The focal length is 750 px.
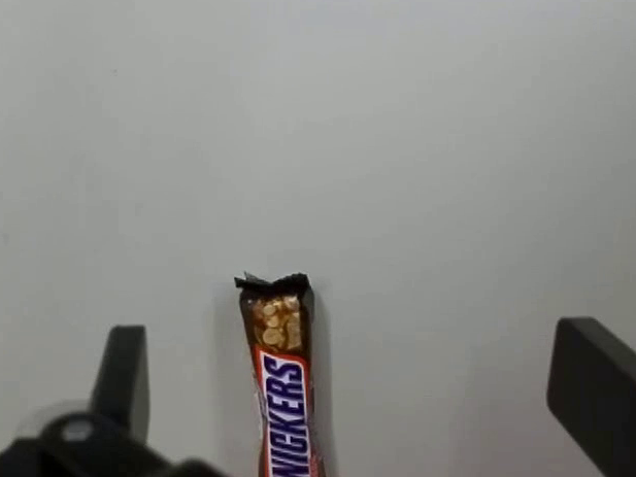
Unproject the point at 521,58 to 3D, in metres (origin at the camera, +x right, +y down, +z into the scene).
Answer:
(0.087, -0.078, 0.349)

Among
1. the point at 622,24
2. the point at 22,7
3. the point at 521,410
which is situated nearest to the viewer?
the point at 22,7

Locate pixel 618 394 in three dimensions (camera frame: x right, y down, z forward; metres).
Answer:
(0.052, 0.028, 0.142)

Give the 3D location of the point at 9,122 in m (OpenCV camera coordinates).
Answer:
(-0.137, -0.052, 0.322)

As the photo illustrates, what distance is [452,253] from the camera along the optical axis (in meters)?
0.36

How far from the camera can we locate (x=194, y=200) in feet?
1.12

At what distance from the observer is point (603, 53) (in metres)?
0.35

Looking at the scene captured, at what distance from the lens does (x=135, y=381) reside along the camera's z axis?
0.416ft

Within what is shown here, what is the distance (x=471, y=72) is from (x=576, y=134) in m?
0.06

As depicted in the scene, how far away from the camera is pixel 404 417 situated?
382 millimetres

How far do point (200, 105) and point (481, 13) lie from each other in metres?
0.13

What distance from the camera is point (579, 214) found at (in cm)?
36.9

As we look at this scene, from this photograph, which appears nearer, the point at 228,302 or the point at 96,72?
the point at 96,72

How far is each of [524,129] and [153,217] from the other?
172 mm

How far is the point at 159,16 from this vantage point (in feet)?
1.06

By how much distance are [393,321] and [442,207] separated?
2.32 inches

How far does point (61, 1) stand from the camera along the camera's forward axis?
314mm

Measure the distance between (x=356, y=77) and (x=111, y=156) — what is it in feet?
0.37

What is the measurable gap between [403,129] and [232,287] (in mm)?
106

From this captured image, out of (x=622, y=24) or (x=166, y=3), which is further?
(x=622, y=24)

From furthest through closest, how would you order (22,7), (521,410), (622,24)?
(521,410) > (622,24) > (22,7)

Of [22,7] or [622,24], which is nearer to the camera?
[22,7]

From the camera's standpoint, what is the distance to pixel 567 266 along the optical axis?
1.227 feet
